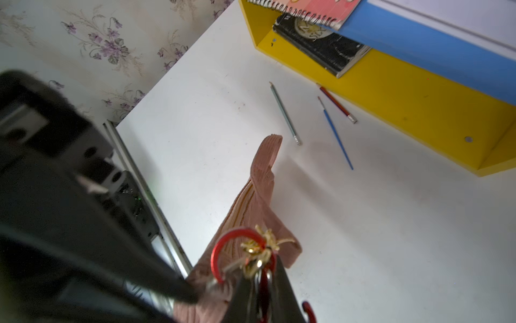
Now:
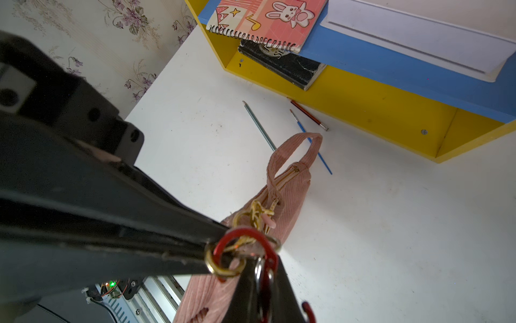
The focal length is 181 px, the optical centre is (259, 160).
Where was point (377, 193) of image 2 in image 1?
[401, 197]
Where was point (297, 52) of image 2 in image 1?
[337, 28]
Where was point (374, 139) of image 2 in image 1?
[407, 140]
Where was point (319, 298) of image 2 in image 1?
[319, 292]
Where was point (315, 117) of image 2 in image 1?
[344, 107]
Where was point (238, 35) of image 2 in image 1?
[275, 6]
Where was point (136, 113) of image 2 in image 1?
[163, 84]
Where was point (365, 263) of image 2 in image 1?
[374, 267]
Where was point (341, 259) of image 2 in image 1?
[349, 258]
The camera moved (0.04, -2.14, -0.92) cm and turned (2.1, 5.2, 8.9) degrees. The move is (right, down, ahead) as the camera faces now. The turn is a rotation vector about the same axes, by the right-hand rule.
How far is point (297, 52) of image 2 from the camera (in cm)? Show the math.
In image 1: (337, 28)
Lens distortion: small, but non-square pixels can throw off triangulation
Depth ~ 27.4 cm
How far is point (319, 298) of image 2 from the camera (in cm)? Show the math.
In image 1: (319, 292)
Lens distortion: small, but non-square pixels can throw off triangulation
Depth ~ 30.5 cm
